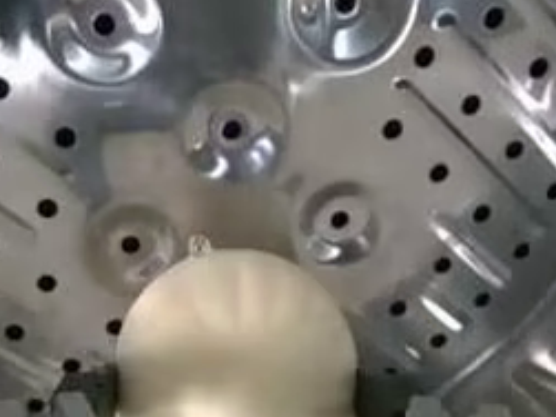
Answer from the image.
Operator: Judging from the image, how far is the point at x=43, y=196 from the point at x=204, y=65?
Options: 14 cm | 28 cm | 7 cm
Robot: 7 cm
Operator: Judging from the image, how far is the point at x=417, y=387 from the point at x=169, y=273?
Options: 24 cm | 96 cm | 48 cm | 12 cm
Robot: 12 cm
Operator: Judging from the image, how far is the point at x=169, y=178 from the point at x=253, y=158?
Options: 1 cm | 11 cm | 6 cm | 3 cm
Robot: 3 cm
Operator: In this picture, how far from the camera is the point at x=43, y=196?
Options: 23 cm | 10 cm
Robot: 23 cm
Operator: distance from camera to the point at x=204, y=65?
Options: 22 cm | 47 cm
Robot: 22 cm
